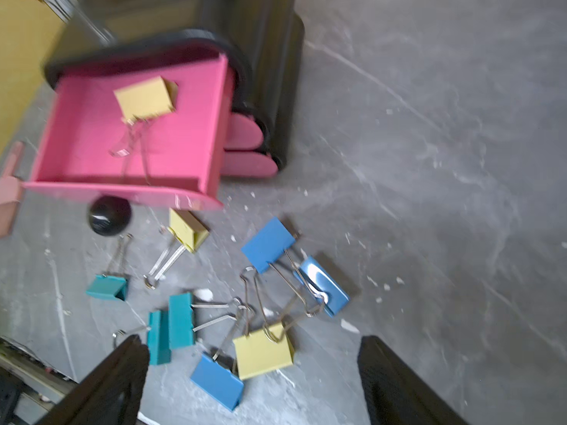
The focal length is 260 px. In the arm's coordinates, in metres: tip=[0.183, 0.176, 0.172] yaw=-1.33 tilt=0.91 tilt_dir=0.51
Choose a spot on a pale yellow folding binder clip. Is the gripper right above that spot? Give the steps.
Pale yellow folding binder clip: pixel (187, 230)
Going straight down, the gripper lands at: (308, 330)
Offset right in the picture ≈ -0.131 m
Offset up in the picture ≈ 0.099 m
Picture right, in the arm's axes = (cos(yaw), sin(yaw)) = (cos(-1.33), sin(-1.33)) = (0.238, -0.971)
Picture up, in the arm's axes = (-sin(yaw), cos(yaw)) = (0.971, 0.238)
Move = offset right * picture right + offset up * picture up = -0.131 * (0.238, -0.971) + 0.099 * (0.971, 0.238) = (0.065, 0.151) m
Target = tip + move = (0.183, 0.176) + (0.065, 0.151) = (0.248, 0.327) m
Distance to move = sqrt(0.065^2 + 0.151^2) = 0.164 m
Lined up (within 0.02 m)? 0.164 >= 0.02, so no
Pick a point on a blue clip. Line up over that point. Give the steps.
Blue clip: pixel (264, 249)
Going straight down, the gripper lands at: (308, 330)
Offset right in the picture ≈ -0.039 m
Offset up in the picture ≈ 0.073 m
Picture right, in the arm's axes = (cos(yaw), sin(yaw)) = (cos(-1.33), sin(-1.33)) = (0.238, -0.971)
Picture up, in the arm's axes = (-sin(yaw), cos(yaw)) = (0.971, 0.238)
Move = offset right * picture right + offset up * picture up = -0.039 * (0.238, -0.971) + 0.073 * (0.971, 0.238) = (0.062, 0.055) m
Target = tip + move = (0.183, 0.176) + (0.062, 0.055) = (0.245, 0.231) m
Distance to move = sqrt(0.062^2 + 0.055^2) = 0.083 m
Lined up before the move (within 0.02 m)? 0.083 >= 0.02, so no
